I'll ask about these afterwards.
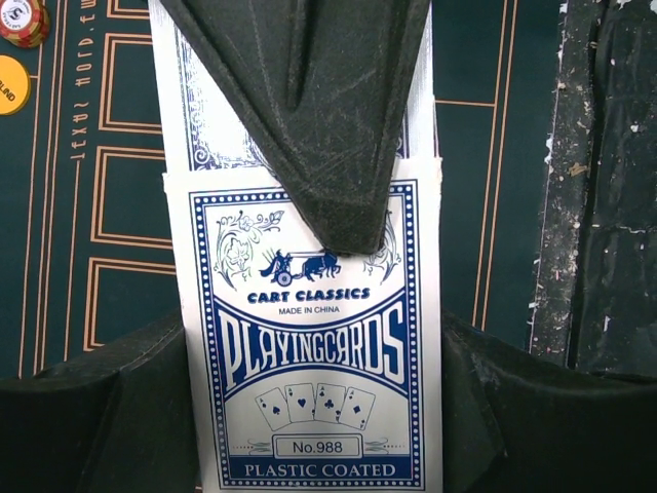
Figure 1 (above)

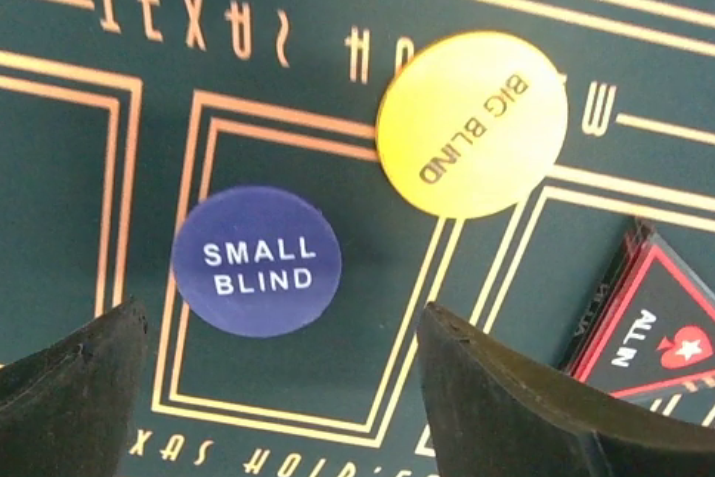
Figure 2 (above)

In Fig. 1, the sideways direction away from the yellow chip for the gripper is right.
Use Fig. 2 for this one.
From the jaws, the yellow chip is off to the right as seen in the photo.
